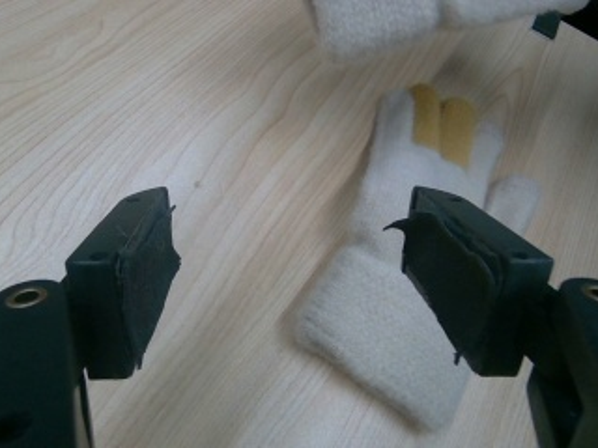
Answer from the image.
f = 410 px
Let me know whether the spot at pixel (378, 310) is farther from the camera than 300 mm.
no
how far between the spot at pixel (199, 323) and the spot at pixel (116, 254)
about 109 mm
Looking at this photo, what's the depth of the spot at pixel (116, 254)?
about 71 mm
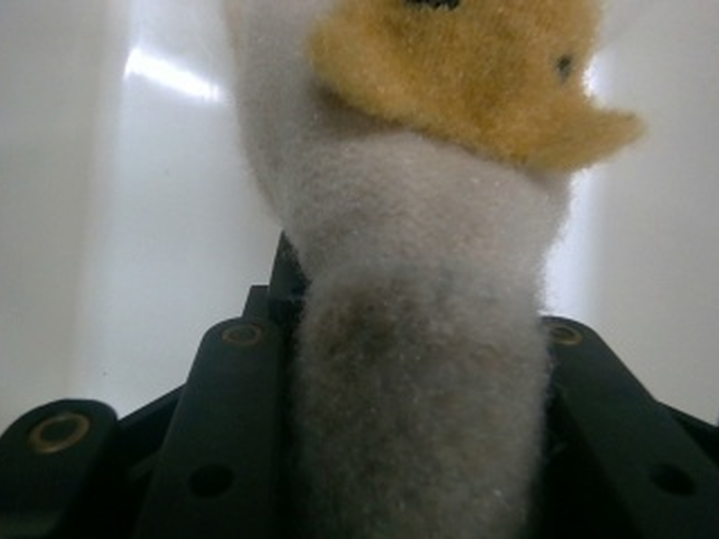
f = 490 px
Let me know whether the spot at pixel (628, 418) is farther from the camera than 130 mm.
no
how far between the spot at pixel (628, 418) and the spot at pixel (196, 149)
about 144 mm
Looking at this photo, what's the depth of the spot at pixel (443, 432)?
about 62 mm
